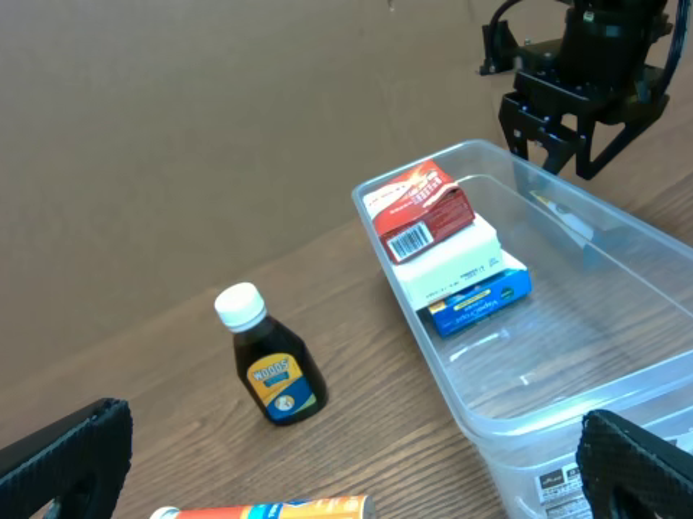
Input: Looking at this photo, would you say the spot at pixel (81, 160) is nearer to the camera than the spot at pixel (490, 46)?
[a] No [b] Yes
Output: a
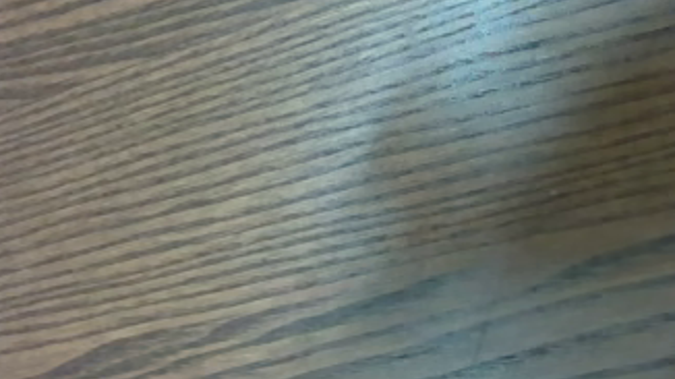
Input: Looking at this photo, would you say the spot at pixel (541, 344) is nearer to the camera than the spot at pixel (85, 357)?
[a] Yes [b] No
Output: a
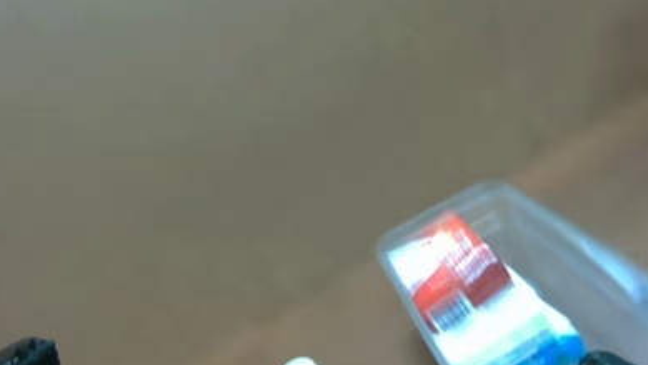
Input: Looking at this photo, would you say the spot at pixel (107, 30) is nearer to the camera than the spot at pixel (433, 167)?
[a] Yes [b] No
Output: a
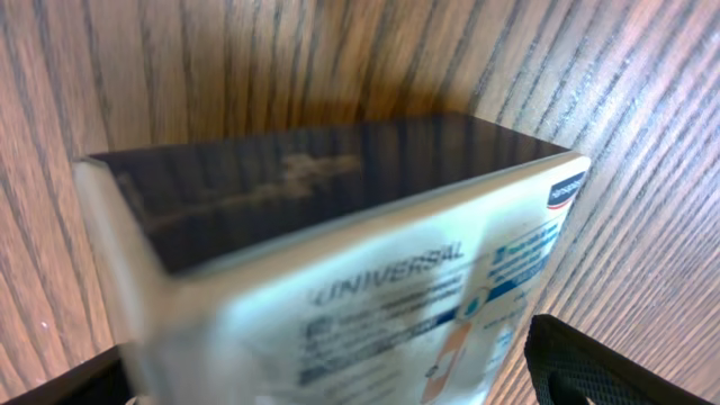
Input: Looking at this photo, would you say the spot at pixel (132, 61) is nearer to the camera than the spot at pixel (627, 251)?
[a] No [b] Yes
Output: b
